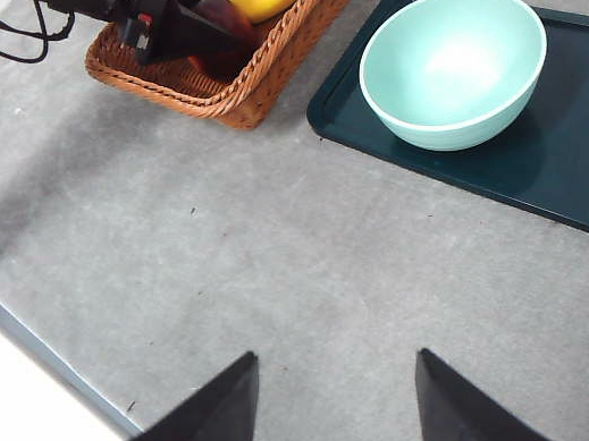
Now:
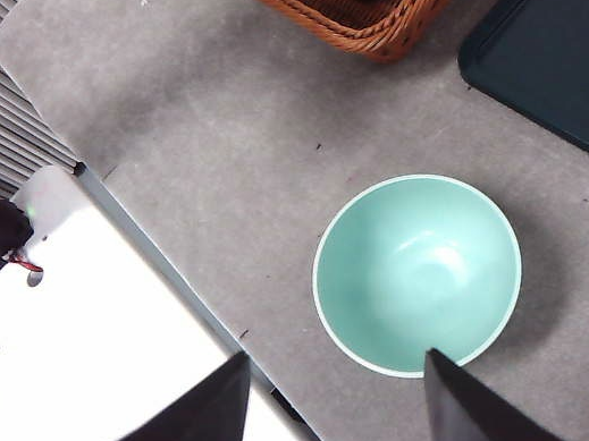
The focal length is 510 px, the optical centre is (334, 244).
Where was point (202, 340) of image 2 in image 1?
[88, 423]
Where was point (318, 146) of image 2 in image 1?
[192, 211]
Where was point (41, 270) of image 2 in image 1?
out of view
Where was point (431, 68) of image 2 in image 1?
[287, 127]
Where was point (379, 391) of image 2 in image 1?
[271, 433]
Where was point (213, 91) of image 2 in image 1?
[88, 178]
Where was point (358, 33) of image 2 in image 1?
[207, 101]
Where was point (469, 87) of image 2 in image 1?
[321, 138]
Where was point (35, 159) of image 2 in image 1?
out of view
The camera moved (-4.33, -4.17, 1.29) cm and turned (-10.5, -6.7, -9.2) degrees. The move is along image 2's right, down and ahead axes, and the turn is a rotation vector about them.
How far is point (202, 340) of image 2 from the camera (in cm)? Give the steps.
Same point in image 1: (88, 423)
Lens distortion: small
Corrected for the turn = (88, 423) rotated by (10.5, 6.7, 9.2) degrees = (150, 285)
Shift in y = 285 - 340 = -55 px
Pixels from centre = 285 - 244 = 41 px
Depth = (focal length · move down - pixels from centre · move ahead) / shift = (510 · (-4.17) - 41 · 1.29) / (-55) = (-2126.7 - 52.89) / (-55) = -2179.59 / (-55) = 39.6 cm
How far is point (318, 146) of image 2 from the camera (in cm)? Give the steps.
Same point in image 1: (192, 211)
Lens distortion: small
Corrected for the turn = (192, 211) rotated by (10.5, 6.7, 9.2) degrees = (266, 99)
Shift in x = 266 - 318 = -52 px
Pixels from centre = 266 - 334 = -68 px
Depth = (focal length · move right - pixels from centre · move ahead) / shift = (510 · (-4.33) - (-68) · 1.29) / (-52) = (-2208.3 - (-87.72)) / (-52) = -2120.58 / (-52) = 40.8 cm
